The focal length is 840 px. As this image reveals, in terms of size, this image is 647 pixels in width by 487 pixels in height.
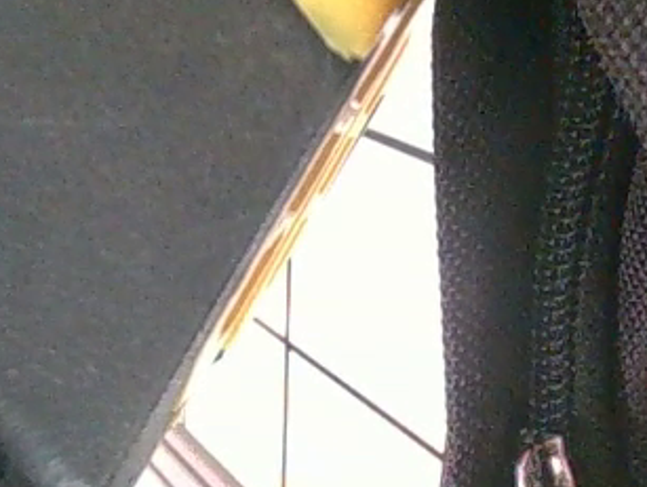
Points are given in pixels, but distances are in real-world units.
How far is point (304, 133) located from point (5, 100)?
0.02 meters

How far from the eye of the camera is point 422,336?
0.913 ft

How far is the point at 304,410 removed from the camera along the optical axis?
13.96 inches

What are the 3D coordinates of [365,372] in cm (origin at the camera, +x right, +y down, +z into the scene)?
(1.6, 4.8, 31.2)

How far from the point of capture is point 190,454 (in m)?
0.47

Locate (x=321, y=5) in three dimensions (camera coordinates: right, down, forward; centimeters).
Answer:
(0.0, -1.5, 5.6)

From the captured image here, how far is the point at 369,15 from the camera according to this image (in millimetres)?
56

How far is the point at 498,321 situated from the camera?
8.5 cm

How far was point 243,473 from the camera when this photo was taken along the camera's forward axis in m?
0.42

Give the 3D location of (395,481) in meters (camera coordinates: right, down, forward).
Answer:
(0.027, 0.090, 0.308)

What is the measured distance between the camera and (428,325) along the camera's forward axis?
275 millimetres

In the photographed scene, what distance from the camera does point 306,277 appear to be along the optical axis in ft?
1.10

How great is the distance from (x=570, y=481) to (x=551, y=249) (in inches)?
1.00

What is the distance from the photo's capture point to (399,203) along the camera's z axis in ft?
0.91
